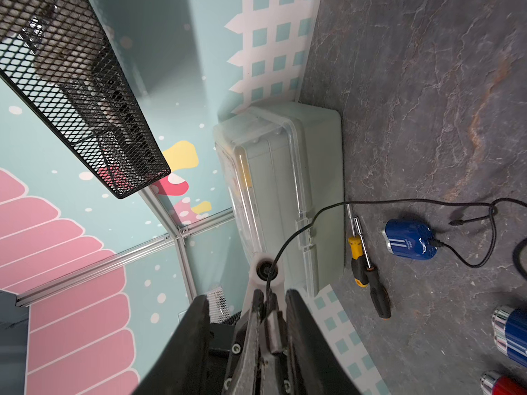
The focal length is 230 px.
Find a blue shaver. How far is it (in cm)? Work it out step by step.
Location: (407, 235)
Opposite edges: (408, 257), (411, 220)
Size in pixels = √((411 − 408)² + (257 − 220)²) = 37 px
Physical size ≈ 5.4 cm
Depth = focal length × physical size / size in pixels = 230 × 5.4 / 37 = 33.6 cm
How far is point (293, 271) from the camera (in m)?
0.54
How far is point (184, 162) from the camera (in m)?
0.63
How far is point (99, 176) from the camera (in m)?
0.30
